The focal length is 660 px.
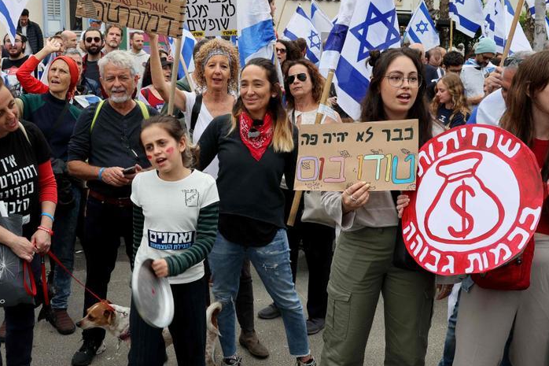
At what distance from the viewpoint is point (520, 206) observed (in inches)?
105

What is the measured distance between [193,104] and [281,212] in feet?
4.66

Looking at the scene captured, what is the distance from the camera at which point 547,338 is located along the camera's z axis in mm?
2938

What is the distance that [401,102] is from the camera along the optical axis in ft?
10.2

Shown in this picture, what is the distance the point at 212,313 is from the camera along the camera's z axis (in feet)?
12.6

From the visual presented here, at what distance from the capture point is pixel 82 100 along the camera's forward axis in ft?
17.0

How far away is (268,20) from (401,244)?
2377 mm

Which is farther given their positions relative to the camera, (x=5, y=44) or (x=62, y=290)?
(x=5, y=44)

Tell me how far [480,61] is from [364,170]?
288 inches

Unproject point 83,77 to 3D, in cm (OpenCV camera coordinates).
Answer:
(-204, -113, 707)

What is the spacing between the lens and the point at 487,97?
3659 mm

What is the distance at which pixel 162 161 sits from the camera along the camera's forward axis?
10.5 feet

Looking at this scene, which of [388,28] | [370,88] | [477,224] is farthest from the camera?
[388,28]

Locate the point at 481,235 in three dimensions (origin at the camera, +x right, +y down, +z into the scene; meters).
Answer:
(0.84, 0.21, 2.72)

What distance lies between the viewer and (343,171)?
3063 mm

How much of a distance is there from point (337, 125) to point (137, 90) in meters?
2.63

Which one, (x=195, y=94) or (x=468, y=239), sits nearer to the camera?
(x=468, y=239)

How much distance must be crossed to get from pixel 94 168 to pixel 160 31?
1.07 m

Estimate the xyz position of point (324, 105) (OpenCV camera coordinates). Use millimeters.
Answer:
(297, -460, 3968)

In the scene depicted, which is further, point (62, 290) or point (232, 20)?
point (232, 20)

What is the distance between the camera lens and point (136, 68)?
14.4ft

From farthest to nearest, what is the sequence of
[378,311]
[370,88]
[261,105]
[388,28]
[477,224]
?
[378,311], [388,28], [261,105], [370,88], [477,224]

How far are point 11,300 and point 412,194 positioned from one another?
217 cm
